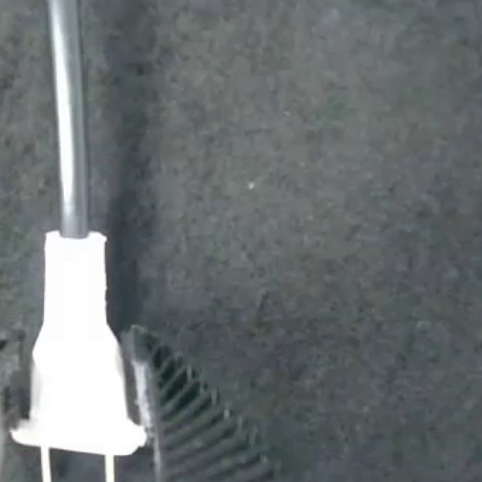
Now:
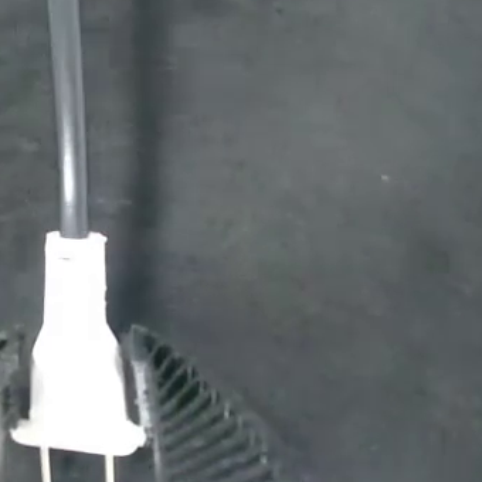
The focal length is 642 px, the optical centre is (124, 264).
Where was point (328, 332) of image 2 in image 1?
[439, 352]
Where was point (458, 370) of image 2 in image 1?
out of view
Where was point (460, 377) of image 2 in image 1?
out of view
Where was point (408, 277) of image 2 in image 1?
out of view
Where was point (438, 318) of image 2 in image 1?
out of view
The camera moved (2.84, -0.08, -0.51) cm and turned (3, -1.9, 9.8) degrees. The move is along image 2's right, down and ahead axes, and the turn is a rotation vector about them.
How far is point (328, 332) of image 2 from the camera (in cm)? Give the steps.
Same point in image 1: (439, 352)
Lens distortion: small
Without the rotation = (439, 352) rotated by (-3, 1.9, -9.8) degrees = (482, 330)
Parallax in x = 482 − 328 = 154 px
Pixels from centre = 482 − 124 = 358 px
Depth = (focal length × move right − pixels from centre × move ahead) / parallax = (642 × 2.84 − 358 × (-0.51)) / 154 = (1823.28 − (-182.58)) / 154 = 2005.86 / 154 = 13.0 cm
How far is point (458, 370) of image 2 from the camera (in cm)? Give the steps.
Same point in image 1: out of view, so can't triangulate
Depth ≈ 13.2 cm
